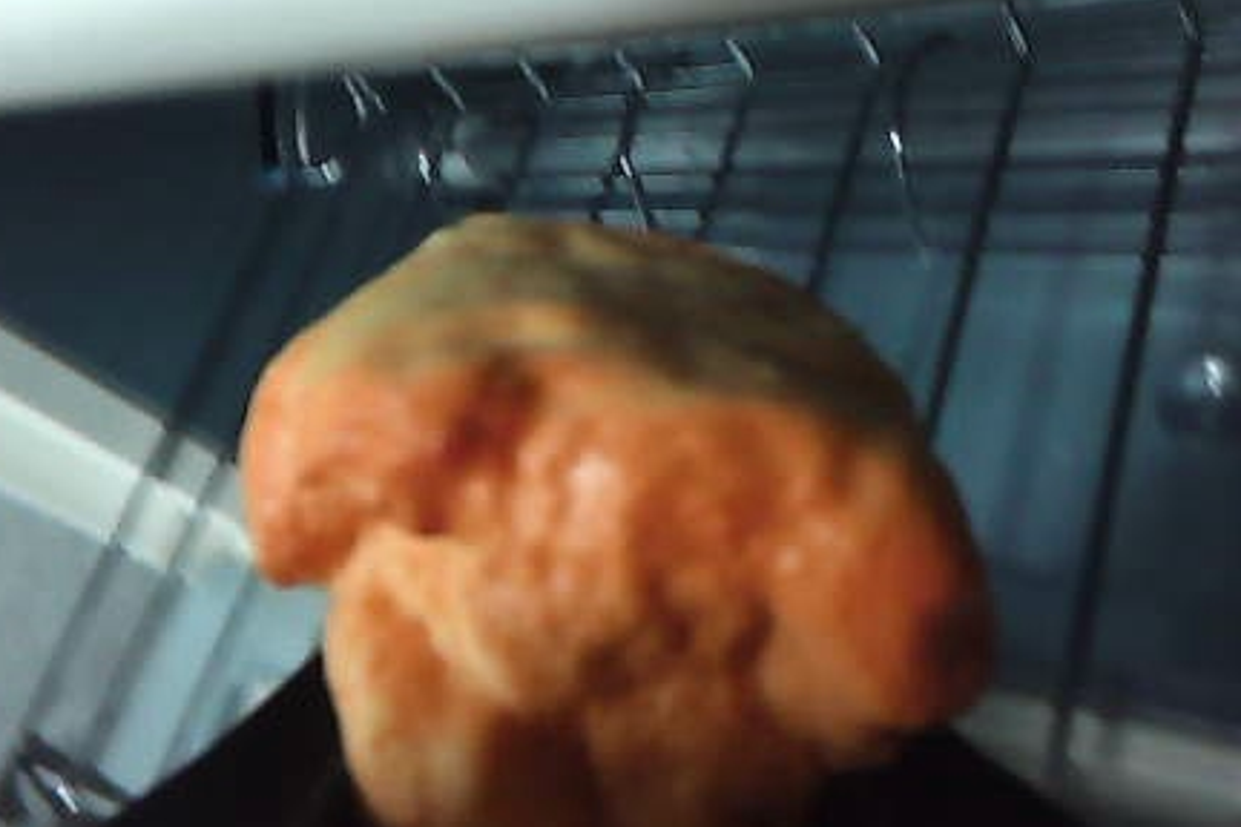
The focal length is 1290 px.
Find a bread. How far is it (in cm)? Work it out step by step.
Pixel: (630, 521)
Endpoints: (337, 710), (920, 430)
Size in pixels = sqrt((920 - 337)^2 + (710 - 430)^2) = 647 px
Real size: about 4.0 cm
Distance from the camera = focal length * real size / size in pixels = 1290 * 4.0 / 647 = 8.0 cm
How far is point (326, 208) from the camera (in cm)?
29.4
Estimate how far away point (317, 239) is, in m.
0.292
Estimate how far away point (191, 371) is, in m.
0.267
